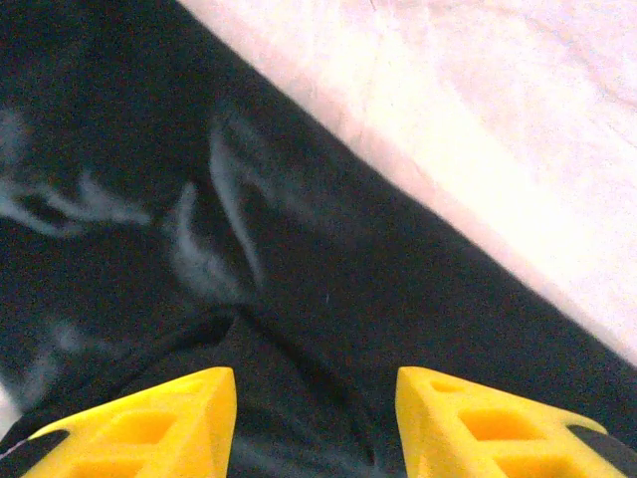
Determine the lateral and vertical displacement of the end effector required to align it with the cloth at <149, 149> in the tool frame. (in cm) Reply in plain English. Go 7.4cm left and 3.2cm up.
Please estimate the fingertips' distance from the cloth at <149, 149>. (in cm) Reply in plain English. 13.4cm away.
